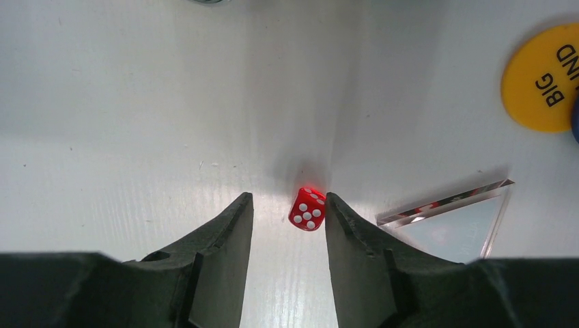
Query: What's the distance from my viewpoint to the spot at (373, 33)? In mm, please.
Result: Estimated at 140 millimetres.
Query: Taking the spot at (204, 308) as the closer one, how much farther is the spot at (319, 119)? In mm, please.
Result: I'd say 92 millimetres.
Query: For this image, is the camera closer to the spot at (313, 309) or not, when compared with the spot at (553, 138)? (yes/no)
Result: no
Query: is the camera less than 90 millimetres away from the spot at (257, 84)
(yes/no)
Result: no
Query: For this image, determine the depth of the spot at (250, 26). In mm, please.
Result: Maybe 145 millimetres.
